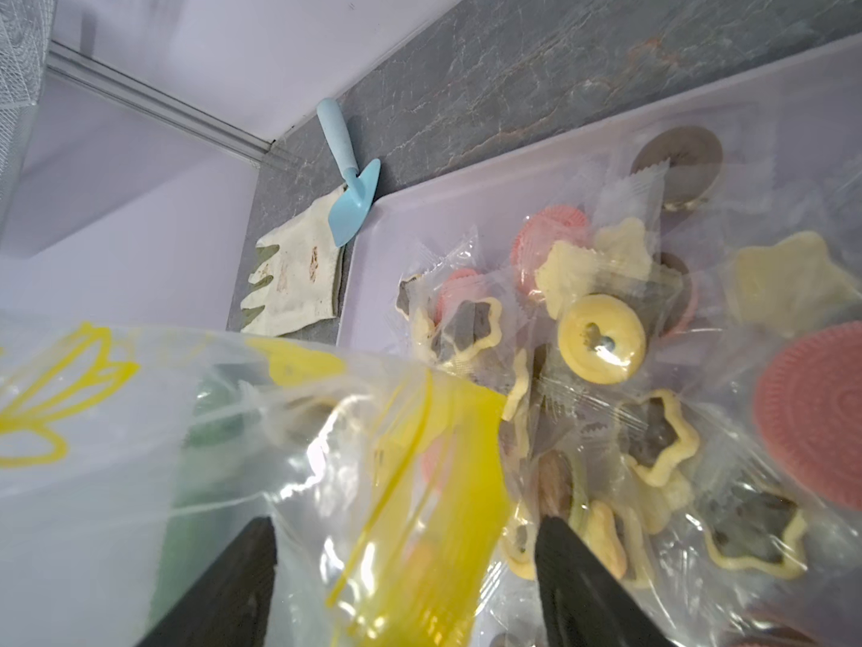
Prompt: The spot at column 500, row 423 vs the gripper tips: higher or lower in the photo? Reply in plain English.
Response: The spot at column 500, row 423 is higher in the photo.

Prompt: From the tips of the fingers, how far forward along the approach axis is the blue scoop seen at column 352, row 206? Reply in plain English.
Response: Roughly 0.312 metres ahead of the tips.

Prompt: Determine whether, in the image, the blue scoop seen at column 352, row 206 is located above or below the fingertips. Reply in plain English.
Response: In the image, the blue scoop seen at column 352, row 206 is above the fingertips.

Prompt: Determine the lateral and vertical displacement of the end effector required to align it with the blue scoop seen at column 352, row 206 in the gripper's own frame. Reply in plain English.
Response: Translate 0.047 metres left and 0.003 metres up.

